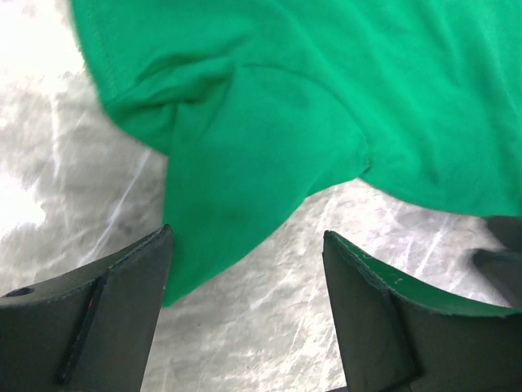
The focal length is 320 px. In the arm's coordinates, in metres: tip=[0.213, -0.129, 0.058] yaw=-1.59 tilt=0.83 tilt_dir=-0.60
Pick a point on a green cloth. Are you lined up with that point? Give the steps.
Green cloth: pixel (272, 101)
Spot straight below the gripper: (222, 221)
Error right in the picture ≈ 0.029 m
Error up in the picture ≈ 0.063 m
Picture right, in the arm's axes = (cos(yaw), sin(yaw)) = (cos(-1.59), sin(-1.59)) = (-0.019, -1.000)
Picture up, in the arm's axes = (-sin(yaw), cos(yaw)) = (1.000, -0.019)
Move = error right * picture right + error up * picture up = 0.029 * (-0.019, -1.000) + 0.063 * (1.000, -0.019) = (0.062, -0.030) m
Target = tip + move = (0.213, -0.129) + (0.062, -0.030) = (0.275, -0.159) m
Distance to move = sqrt(0.062^2 + (-0.030)^2) = 0.069 m
Lined up (within 0.02 m)? 0.069 >= 0.02, so no
